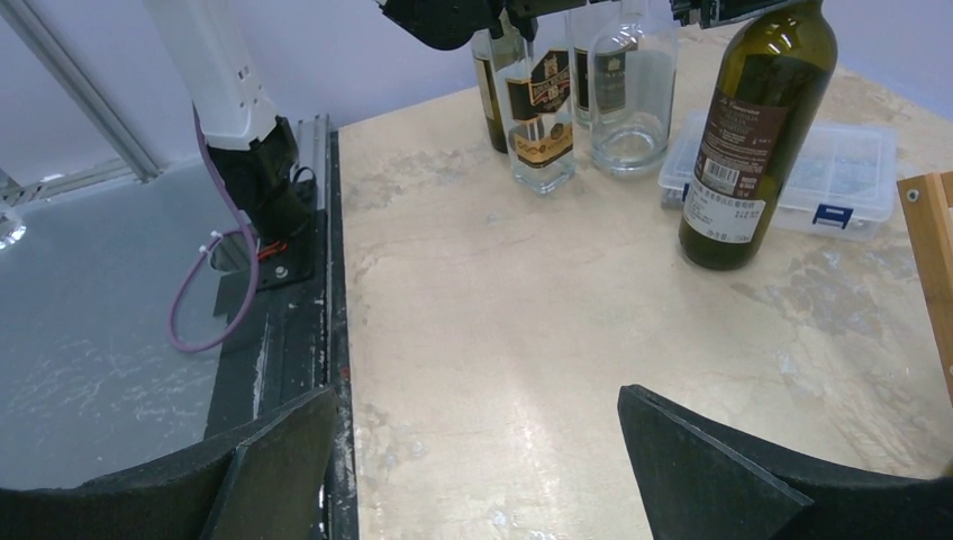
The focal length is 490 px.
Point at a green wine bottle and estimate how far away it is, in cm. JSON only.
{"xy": [779, 61], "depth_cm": 31.4}
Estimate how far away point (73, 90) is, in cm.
68.7
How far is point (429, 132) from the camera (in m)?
0.743
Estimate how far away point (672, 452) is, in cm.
10.6
